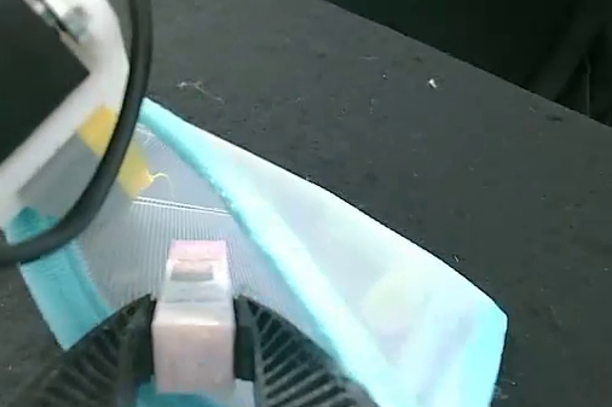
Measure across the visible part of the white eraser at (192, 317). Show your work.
Actual size ~ 1.8 cm
Edges: (154, 317), (234, 317)
Size in the image = 234 - 154 = 80 px
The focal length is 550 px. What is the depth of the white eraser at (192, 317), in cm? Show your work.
Depth = focal length * actual size / size in the image = 550 * 1.8 / 80 = 12.4 cm
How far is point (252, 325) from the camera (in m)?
0.118
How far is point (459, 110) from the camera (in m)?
0.366
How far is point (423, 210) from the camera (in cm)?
30.6
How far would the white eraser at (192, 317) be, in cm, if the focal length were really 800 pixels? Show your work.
Depth = focal length * actual size / size in the image = 800 * 1.8 / 80 = 18.0 cm
